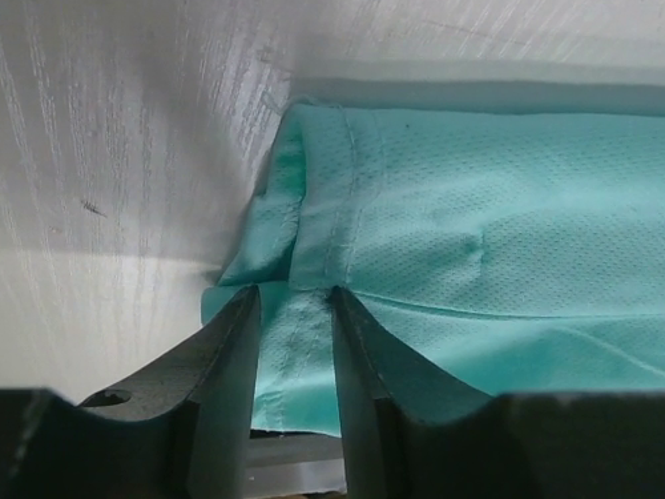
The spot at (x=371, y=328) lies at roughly 109 mm from the camera.
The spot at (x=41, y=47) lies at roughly 79 mm from the camera.
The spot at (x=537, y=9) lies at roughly 91 mm from the camera.
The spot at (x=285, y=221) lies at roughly 129 mm from the camera.
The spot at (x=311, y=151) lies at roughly 106 mm from the camera.
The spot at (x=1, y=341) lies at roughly 175 mm from the camera.
